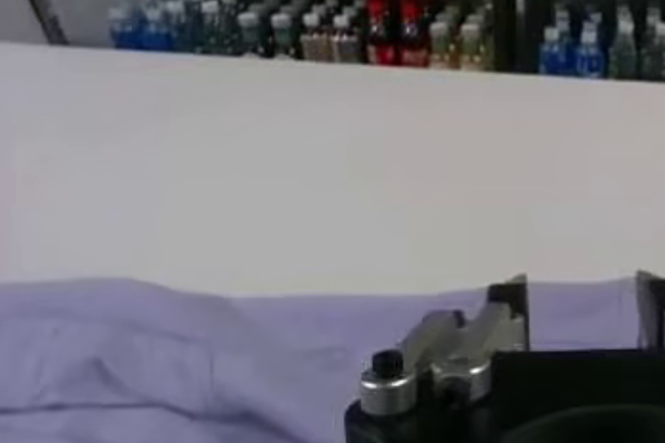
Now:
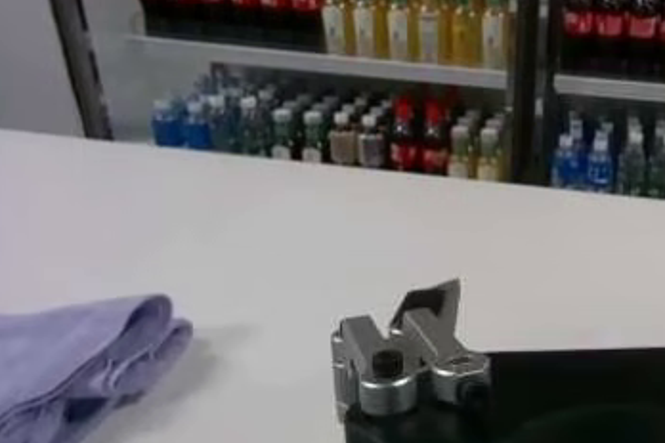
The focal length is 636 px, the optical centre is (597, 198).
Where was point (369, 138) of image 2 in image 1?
[343, 40]
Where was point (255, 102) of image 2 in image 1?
[217, 6]
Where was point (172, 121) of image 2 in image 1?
[132, 31]
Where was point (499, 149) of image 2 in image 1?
[482, 46]
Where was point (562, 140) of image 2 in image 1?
[548, 33]
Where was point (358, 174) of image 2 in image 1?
[310, 71]
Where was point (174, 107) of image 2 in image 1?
[132, 16]
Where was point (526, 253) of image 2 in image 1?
[495, 147]
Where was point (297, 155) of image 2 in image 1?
[270, 62]
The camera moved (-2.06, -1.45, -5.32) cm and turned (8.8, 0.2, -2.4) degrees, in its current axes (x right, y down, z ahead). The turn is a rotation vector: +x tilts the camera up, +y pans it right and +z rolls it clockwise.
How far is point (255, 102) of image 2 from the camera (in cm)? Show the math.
In image 1: (217, 6)
Lens distortion: small
Without the rotation = (217, 6) rotated by (-8.8, -0.2, 2.4) degrees = (233, 93)
Disparity in x = 233 - 255 = -22 px
Pixels from centre = 233 - 597 = -364 px
Depth = (focal length * move right - pixels from centre * move ahead) / disparity = (636 * (-2.06) - (-364) * (-5.32)) / (-22) = (-1310.16 - 1936.48) / (-22) = -3246.64 / (-22) = 147.6 cm
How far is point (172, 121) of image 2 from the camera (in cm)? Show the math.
In image 1: (132, 31)
Lens distortion: small
Without the rotation = (132, 31) rotated by (-8.8, -0.2, 2.4) degrees = (148, 113)
Disparity in x = 148 - 172 = -24 px
Pixels from centre = 148 - 597 = -449 px
Depth = (focal length * move right - pixels from centre * move ahead) / disparity = (636 * (-2.06) - (-449) * (-5.32)) / (-24) = (-1310.16 - 2388.68) / (-24) = -3698.84 / (-24) = 154.1 cm
